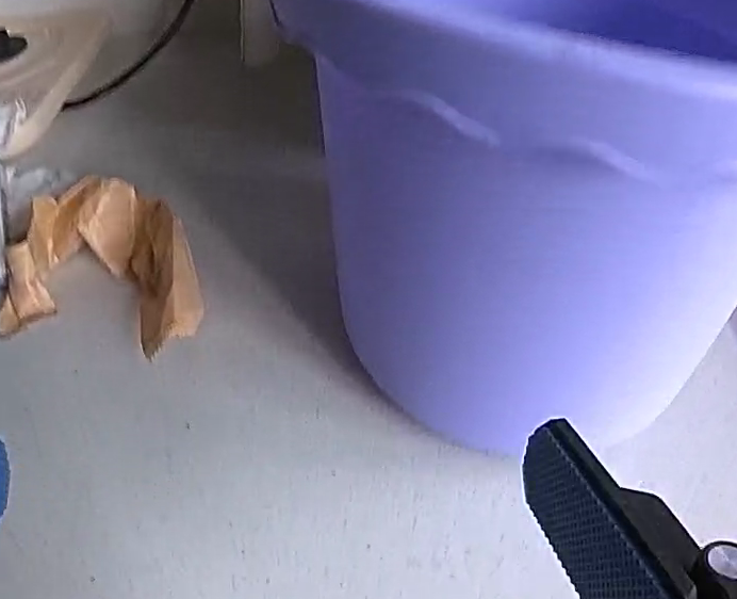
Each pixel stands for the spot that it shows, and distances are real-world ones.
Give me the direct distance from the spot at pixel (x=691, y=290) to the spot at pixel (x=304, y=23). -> about 0.120 metres
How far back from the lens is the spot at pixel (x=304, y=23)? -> about 0.143 metres
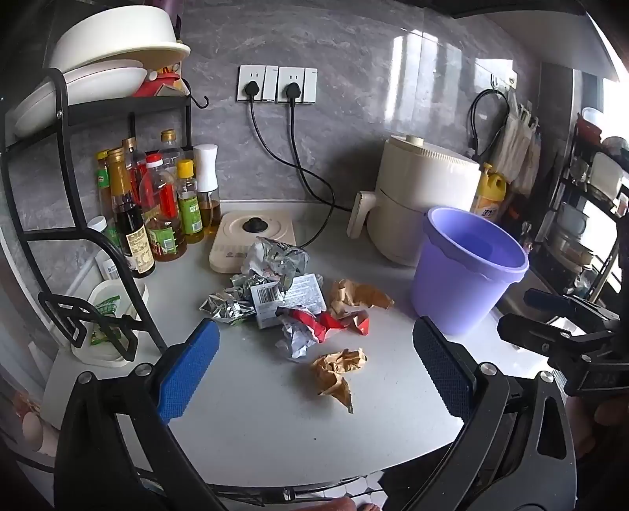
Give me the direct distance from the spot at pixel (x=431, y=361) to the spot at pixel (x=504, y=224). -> about 0.915 metres
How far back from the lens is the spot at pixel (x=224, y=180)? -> about 0.553 metres
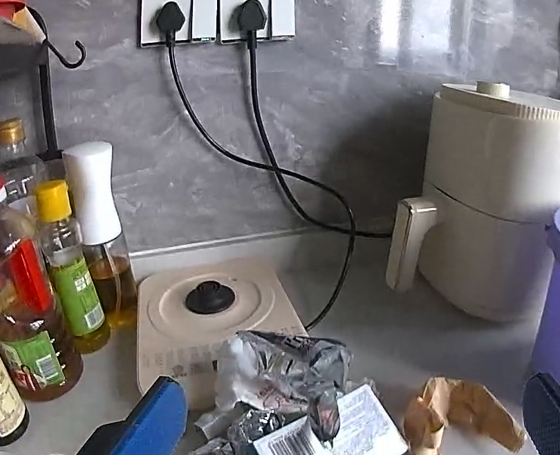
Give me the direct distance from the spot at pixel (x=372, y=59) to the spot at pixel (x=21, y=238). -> about 0.446 metres
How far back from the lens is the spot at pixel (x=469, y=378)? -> about 0.368 metres
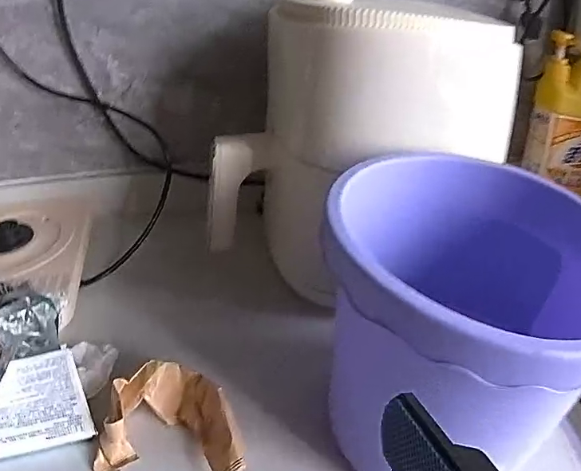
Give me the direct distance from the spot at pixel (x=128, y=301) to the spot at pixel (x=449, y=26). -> about 0.353 metres
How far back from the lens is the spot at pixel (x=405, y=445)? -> about 0.099 metres
